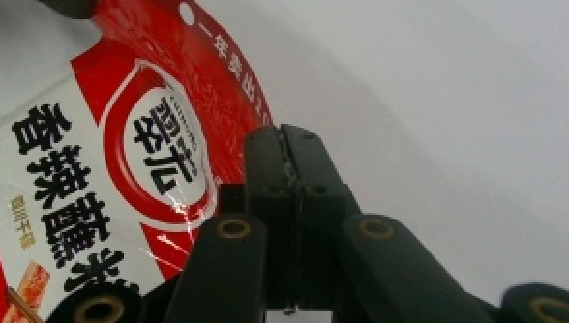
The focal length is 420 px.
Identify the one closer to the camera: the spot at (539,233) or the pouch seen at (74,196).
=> the spot at (539,233)
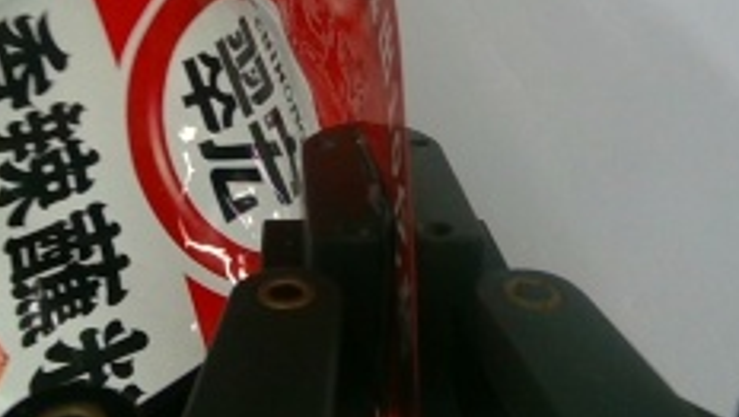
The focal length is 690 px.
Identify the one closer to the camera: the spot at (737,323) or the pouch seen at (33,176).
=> the spot at (737,323)
